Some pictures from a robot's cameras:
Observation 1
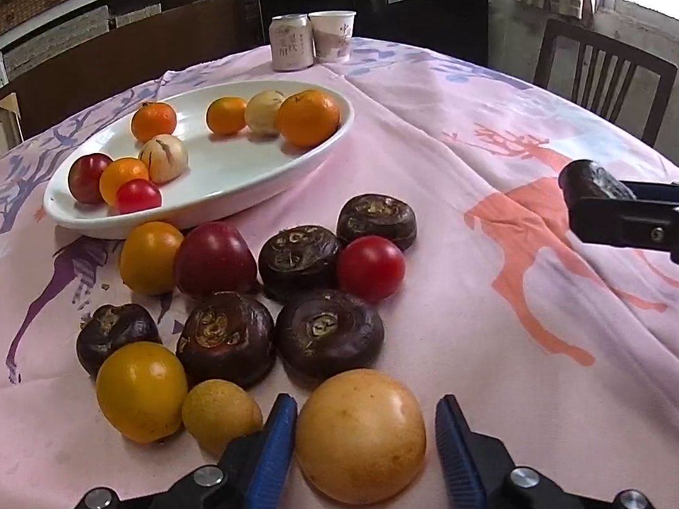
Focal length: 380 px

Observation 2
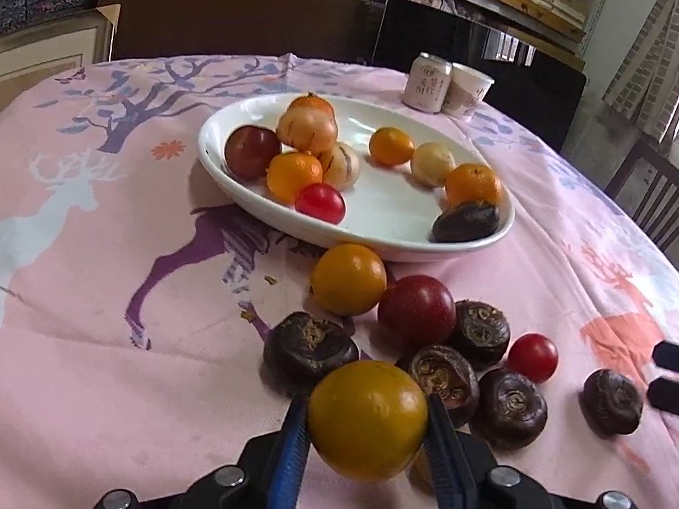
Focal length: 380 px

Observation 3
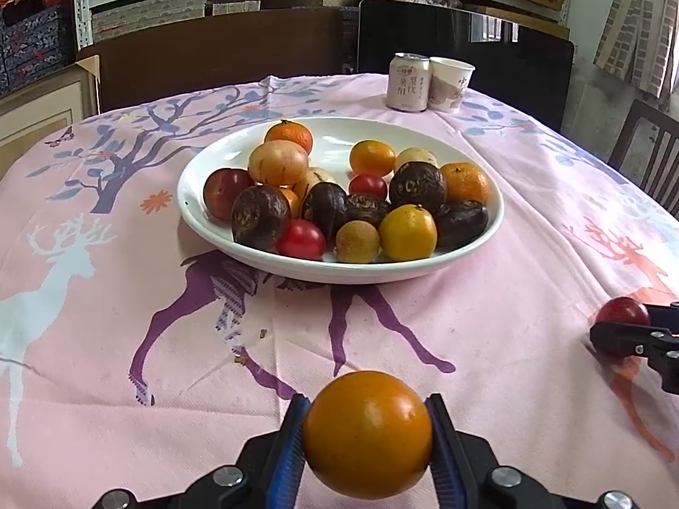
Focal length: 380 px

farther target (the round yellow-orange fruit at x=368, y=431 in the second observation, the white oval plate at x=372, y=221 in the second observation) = white oval plate
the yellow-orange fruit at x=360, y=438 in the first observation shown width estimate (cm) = 4
